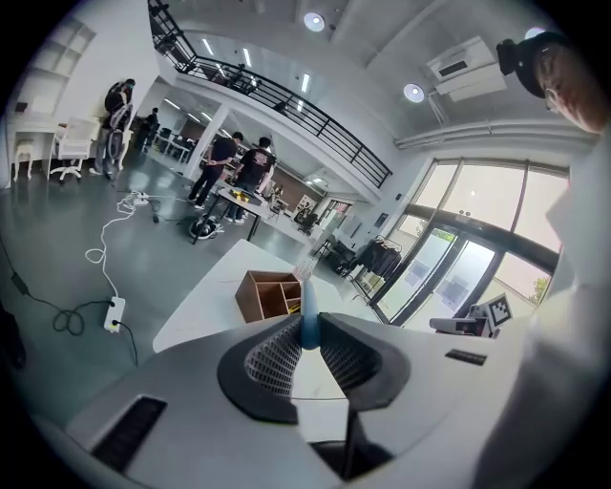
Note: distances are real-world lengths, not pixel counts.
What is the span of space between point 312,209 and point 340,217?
1476 millimetres

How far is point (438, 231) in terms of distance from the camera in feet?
8.118

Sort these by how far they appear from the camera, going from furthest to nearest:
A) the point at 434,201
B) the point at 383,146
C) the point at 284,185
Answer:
the point at 284,185 → the point at 383,146 → the point at 434,201

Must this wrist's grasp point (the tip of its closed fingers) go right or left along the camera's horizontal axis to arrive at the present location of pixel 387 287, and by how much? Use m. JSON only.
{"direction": "right", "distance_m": 1.812}

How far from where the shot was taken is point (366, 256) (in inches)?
132.64

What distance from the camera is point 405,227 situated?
340.1 centimetres

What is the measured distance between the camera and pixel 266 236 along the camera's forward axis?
3.351 metres

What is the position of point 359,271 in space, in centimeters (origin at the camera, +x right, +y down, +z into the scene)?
(151.5, 83.4, 402.3)

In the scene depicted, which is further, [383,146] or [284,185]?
[284,185]

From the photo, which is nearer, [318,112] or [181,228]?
[181,228]

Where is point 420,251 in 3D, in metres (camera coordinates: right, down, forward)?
(2.484, 0.189, 2.699)

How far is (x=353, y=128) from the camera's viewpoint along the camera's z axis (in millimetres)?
3481

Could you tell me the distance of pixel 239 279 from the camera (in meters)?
0.508

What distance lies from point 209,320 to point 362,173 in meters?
4.561

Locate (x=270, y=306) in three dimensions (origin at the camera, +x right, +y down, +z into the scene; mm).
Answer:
(-118, 204, 439)

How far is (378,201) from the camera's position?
418.2cm

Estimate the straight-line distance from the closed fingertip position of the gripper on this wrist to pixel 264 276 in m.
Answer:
0.383

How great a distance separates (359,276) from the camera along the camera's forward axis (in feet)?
13.159

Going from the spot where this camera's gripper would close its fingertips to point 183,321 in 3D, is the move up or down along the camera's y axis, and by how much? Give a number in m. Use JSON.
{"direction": "down", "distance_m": 0.130}

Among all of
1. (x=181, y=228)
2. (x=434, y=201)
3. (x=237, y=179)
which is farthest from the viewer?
(x=434, y=201)

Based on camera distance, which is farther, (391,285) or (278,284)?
(391,285)

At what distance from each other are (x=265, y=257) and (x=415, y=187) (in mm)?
4374

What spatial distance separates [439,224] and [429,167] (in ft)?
6.661

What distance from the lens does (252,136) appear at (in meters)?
4.377

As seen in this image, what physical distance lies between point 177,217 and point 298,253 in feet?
8.704

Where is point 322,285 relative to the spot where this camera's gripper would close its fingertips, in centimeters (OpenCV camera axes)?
(8.6, 21.1, 77.3)

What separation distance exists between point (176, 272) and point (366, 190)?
15.184 feet
